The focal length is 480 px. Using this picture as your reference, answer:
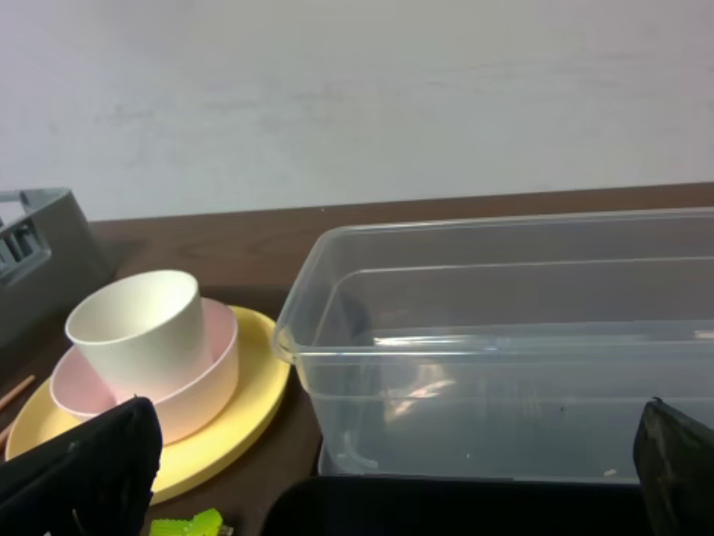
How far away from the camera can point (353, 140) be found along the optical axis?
58.3cm

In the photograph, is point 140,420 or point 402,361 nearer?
point 140,420

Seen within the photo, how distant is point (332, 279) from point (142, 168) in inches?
17.56

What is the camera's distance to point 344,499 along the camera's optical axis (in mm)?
233

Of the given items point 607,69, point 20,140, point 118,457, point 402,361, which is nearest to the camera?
point 118,457

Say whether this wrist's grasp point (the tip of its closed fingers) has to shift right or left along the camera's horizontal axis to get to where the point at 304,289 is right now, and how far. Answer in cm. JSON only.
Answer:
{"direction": "left", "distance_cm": 3.6}

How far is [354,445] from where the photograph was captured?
278mm

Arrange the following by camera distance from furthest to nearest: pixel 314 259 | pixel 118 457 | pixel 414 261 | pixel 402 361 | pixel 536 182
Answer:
1. pixel 536 182
2. pixel 414 261
3. pixel 314 259
4. pixel 402 361
5. pixel 118 457

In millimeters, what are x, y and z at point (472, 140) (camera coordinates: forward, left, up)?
(557, -136, 149)

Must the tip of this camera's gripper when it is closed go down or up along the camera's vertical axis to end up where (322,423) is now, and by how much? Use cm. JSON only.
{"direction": "down", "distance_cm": 5.0}

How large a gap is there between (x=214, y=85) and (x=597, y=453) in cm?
54.2

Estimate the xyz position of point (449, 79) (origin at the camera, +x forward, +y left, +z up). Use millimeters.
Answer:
(526, -104, 208)

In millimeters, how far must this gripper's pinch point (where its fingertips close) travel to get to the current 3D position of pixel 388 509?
159

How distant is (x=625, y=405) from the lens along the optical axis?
22.6 cm

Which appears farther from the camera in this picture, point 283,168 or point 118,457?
point 283,168

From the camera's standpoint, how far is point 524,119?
534 mm

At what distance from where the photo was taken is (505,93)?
0.523m

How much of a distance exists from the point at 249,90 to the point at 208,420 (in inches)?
15.73

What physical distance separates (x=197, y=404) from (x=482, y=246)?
0.209m

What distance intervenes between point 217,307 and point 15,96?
1.637 feet

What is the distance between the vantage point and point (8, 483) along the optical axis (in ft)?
0.216

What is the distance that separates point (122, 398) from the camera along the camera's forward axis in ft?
1.018

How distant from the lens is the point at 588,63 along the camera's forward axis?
492 mm

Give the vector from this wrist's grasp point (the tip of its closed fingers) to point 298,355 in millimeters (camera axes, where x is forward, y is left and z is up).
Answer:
(134, 34, -6)

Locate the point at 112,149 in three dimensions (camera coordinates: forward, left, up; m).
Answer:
(0.646, 0.316, 0.154)

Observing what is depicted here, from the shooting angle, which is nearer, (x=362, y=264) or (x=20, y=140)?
(x=362, y=264)

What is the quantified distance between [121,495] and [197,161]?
597 mm
